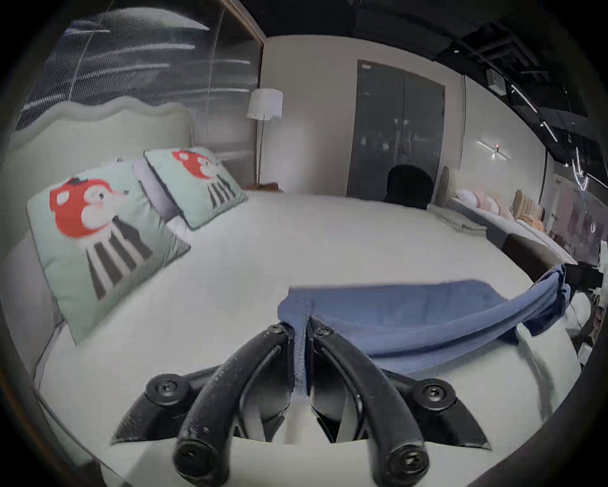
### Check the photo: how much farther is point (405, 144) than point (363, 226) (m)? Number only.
1.44

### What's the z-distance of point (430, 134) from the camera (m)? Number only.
1.94

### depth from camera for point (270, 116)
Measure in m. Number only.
1.58

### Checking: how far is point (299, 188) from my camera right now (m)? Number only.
2.59

